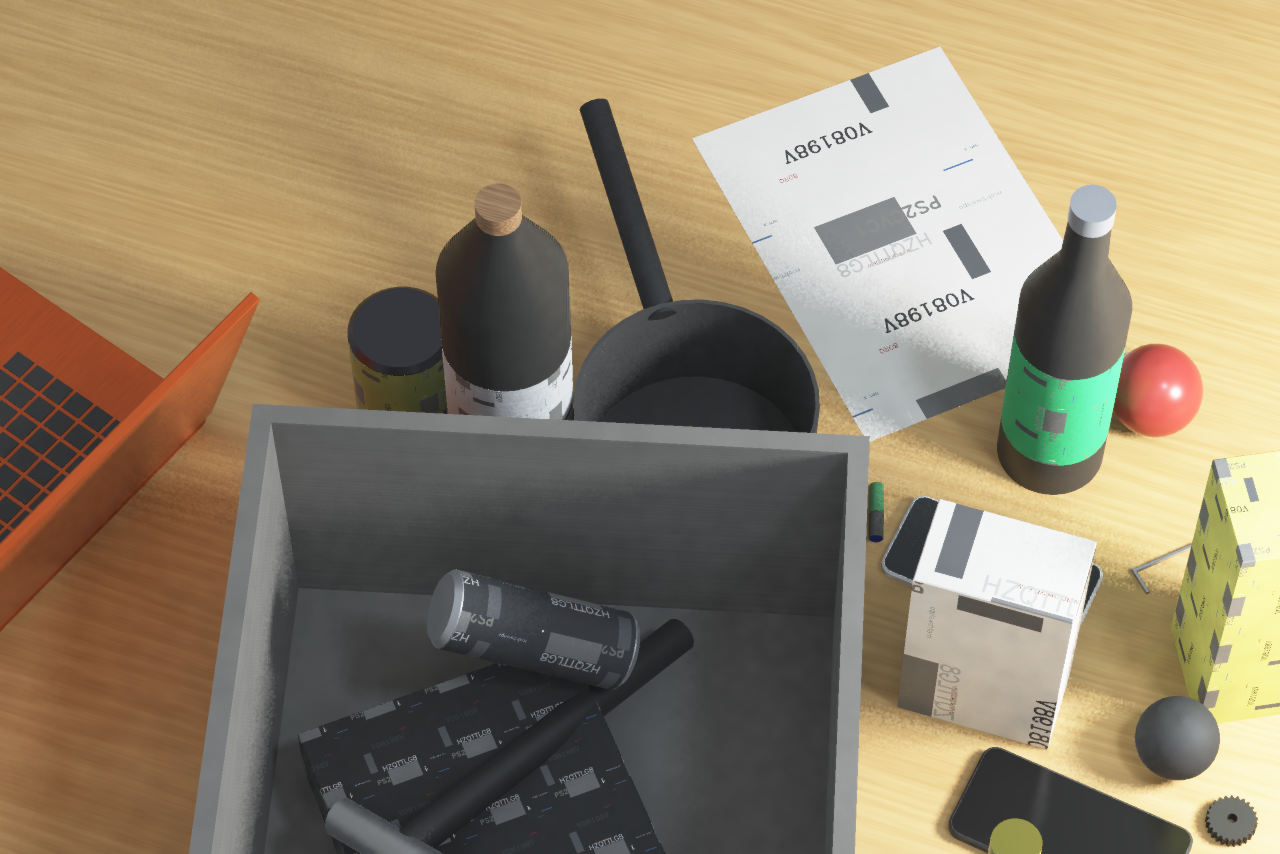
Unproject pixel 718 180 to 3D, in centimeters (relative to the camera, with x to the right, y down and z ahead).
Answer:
(5.9, -18.5, 272.4)

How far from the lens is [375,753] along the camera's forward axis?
240.6 cm

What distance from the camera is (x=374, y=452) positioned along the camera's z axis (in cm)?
237.6

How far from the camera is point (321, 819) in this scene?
8.009 feet

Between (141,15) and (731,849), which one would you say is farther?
(141,15)

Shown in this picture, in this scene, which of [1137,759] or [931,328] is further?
[931,328]

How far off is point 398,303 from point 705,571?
0.940 feet

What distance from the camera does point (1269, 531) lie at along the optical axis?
2.302m

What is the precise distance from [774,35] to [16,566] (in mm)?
770

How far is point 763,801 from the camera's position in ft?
8.029

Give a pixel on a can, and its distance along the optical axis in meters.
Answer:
(398, 352), 2.512 meters

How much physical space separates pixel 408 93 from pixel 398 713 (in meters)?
0.564

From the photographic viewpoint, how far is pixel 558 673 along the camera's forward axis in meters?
2.397

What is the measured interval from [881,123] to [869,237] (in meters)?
0.106

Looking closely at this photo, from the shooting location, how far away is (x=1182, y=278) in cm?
267.6

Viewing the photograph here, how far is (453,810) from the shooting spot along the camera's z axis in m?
2.349

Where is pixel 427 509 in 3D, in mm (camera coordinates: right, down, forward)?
(-142, 55, 2433)

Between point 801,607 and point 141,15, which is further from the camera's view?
point 141,15
